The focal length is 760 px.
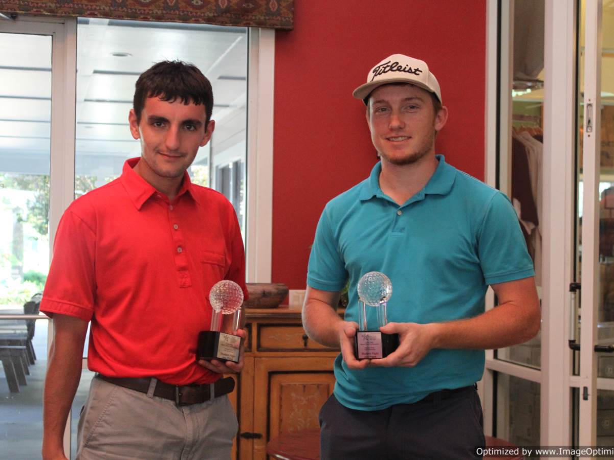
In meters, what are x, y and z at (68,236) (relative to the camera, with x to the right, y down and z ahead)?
(-0.54, 0.02, 1.71)

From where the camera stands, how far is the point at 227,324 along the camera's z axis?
1.90 metres

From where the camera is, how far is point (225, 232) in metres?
2.00

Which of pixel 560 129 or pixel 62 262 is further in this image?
pixel 560 129

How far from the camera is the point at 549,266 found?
3.46 metres

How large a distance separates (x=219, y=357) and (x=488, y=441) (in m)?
1.82

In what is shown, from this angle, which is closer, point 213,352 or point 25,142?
point 213,352

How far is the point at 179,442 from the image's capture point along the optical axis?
5.58ft

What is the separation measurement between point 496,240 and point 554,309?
77.0 inches

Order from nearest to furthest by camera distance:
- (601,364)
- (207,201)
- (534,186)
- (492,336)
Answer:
(492,336) < (207,201) < (601,364) < (534,186)

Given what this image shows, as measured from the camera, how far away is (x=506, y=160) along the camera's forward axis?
13.7ft

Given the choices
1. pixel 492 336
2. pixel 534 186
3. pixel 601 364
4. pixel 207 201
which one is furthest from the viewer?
pixel 534 186

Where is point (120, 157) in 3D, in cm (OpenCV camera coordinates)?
(-103, -40, 418)

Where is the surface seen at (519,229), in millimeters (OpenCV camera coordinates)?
(484, -2, 1728)

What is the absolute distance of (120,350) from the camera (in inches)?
67.1

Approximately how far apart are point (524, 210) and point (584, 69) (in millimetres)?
1011

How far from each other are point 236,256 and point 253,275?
2037 mm

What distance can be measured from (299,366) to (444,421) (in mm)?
2016

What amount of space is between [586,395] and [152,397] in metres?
1.99

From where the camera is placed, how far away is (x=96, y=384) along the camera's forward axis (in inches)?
68.2

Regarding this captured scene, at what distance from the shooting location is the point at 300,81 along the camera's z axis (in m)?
4.12

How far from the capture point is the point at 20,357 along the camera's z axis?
12.8 ft

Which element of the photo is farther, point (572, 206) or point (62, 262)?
point (572, 206)
